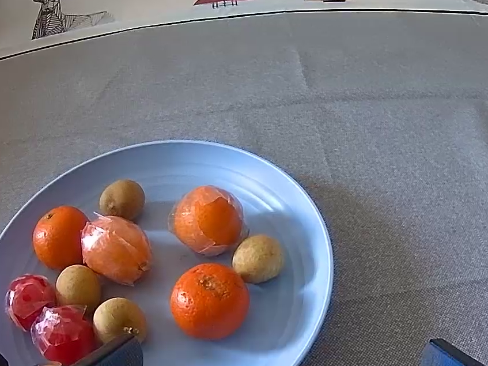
Query: Let's figure out how wide the orange fruit seen at (x=208, y=300) is.
Result: about 0.037 meters
